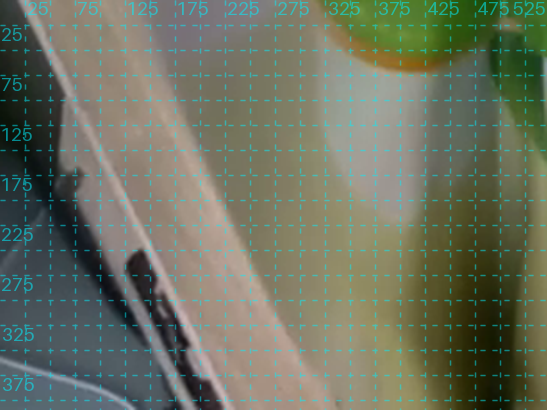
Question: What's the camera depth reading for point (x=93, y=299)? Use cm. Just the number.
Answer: 109.0

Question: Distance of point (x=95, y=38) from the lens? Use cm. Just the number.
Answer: 39.0

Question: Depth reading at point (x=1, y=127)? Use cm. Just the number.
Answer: 106.3

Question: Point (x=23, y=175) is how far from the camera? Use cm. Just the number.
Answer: 106.9

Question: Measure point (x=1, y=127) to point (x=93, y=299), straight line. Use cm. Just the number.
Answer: 23.2

